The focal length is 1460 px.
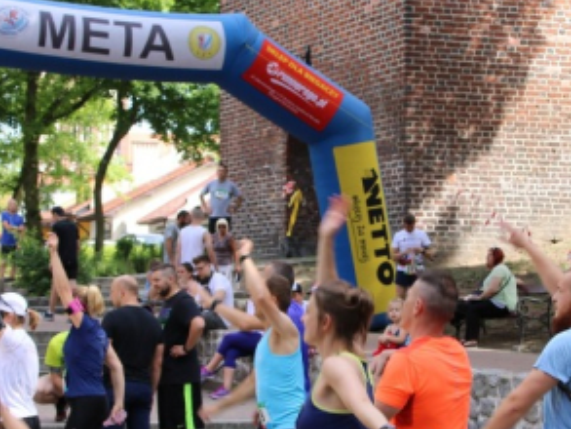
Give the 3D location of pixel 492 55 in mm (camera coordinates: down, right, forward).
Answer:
(-2767, 3606, 25625)

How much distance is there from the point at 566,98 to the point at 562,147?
0.87m

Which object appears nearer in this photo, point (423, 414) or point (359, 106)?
point (423, 414)

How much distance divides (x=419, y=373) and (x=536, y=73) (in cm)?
2056

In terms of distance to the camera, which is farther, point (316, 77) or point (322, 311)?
point (316, 77)

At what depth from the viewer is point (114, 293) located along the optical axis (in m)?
11.8

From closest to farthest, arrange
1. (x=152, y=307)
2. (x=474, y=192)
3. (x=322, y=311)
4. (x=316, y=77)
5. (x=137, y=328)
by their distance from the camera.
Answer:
(x=322, y=311)
(x=137, y=328)
(x=152, y=307)
(x=316, y=77)
(x=474, y=192)

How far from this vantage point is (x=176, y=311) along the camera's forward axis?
13.6 m

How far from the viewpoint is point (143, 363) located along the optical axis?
12.3 m

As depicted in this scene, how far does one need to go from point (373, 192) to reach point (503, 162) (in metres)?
6.44

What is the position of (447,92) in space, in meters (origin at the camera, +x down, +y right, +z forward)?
(-2.10, 2.80, 25.39)

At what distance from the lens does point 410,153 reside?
25.3 meters

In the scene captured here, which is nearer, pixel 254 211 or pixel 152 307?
pixel 152 307

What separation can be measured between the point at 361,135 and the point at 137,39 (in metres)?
3.53

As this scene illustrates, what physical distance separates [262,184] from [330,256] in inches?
896

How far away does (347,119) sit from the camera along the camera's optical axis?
1989cm

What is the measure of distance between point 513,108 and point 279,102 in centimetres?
767

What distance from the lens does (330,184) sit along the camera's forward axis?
66.3 ft

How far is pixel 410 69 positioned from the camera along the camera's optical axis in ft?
82.4

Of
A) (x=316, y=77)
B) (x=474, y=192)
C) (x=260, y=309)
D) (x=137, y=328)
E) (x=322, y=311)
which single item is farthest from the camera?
(x=474, y=192)

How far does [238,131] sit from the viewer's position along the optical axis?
30987 millimetres

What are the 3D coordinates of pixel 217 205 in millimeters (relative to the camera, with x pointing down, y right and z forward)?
(-141, -1119, 24120)

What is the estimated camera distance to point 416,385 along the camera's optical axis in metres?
6.01
